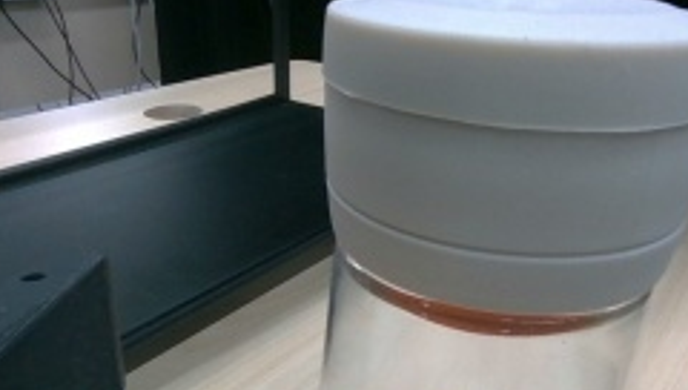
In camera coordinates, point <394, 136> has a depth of 7.6 centimetres.
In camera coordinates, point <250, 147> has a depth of 43.2 centimetres.
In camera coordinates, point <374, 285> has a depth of 8.8 centimetres.
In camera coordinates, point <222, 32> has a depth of 153.8 centimetres.
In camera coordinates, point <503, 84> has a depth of 6.8 centimetres.
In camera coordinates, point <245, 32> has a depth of 157.9 centimetres.
